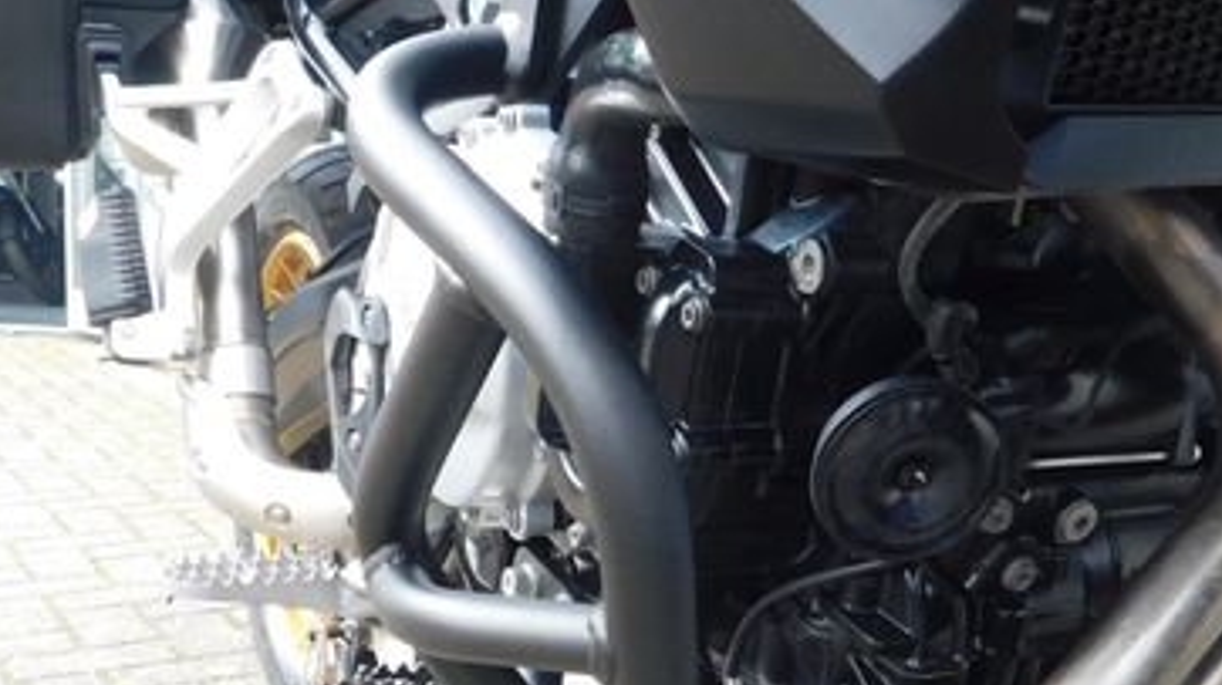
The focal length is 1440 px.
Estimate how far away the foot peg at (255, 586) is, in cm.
91.5
